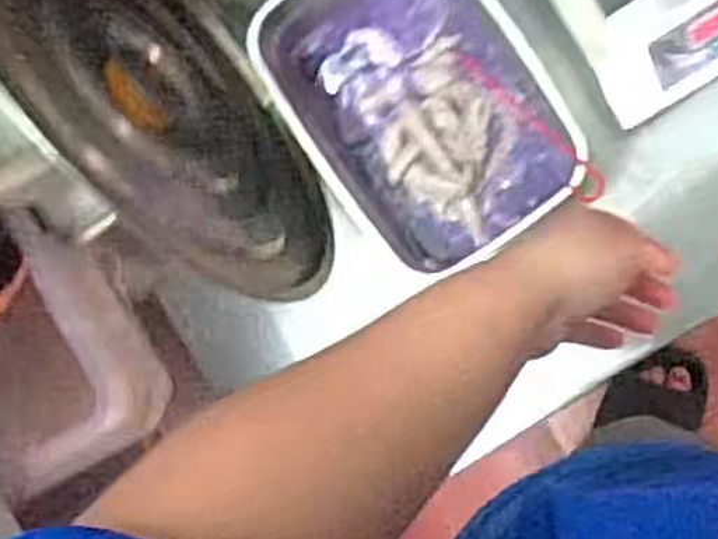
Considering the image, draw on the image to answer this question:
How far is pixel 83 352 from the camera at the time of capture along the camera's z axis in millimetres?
842

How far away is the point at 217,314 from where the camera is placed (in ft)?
2.966

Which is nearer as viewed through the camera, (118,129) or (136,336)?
(118,129)

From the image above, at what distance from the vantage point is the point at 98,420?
838 millimetres

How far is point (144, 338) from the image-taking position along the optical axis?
2.985 ft

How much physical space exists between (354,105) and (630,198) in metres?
0.248

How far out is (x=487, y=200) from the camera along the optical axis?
82.3cm

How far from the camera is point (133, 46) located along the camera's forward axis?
2.447ft

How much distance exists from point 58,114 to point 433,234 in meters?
0.338

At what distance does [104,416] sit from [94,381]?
0.098ft

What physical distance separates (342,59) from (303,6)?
0.059 meters

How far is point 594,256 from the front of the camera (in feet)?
1.585

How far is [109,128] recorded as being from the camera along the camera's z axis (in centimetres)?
65.0

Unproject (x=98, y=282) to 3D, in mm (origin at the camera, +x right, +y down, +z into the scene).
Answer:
(-215, 12, 868)

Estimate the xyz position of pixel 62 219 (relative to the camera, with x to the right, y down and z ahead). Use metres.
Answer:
(-0.217, -0.037, 0.773)

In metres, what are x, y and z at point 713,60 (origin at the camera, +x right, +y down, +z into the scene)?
(0.278, -0.163, 0.759)

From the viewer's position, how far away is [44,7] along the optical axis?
646mm

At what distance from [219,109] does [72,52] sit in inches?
5.83

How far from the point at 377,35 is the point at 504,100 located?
0.119 meters

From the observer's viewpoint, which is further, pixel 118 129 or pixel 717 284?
pixel 717 284
